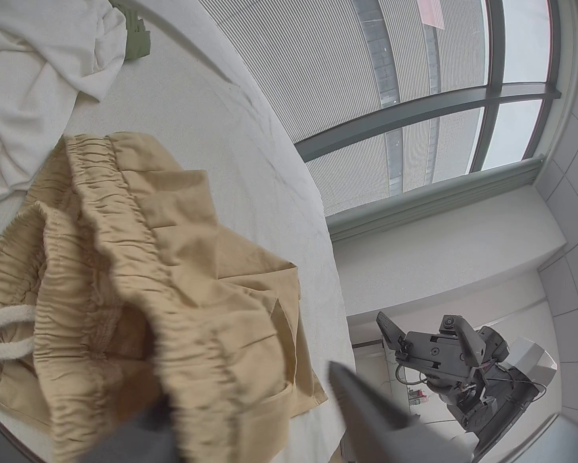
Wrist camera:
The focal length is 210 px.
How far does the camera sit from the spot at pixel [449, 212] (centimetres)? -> About 186.1 centimetres
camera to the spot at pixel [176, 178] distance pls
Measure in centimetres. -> About 11.5 centimetres
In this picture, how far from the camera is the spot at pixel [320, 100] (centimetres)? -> About 118.5 centimetres
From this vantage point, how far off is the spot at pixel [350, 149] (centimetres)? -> About 140.7 centimetres
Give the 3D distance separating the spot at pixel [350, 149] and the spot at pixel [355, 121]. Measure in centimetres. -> About 19.1 centimetres
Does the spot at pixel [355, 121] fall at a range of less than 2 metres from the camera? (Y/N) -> Y
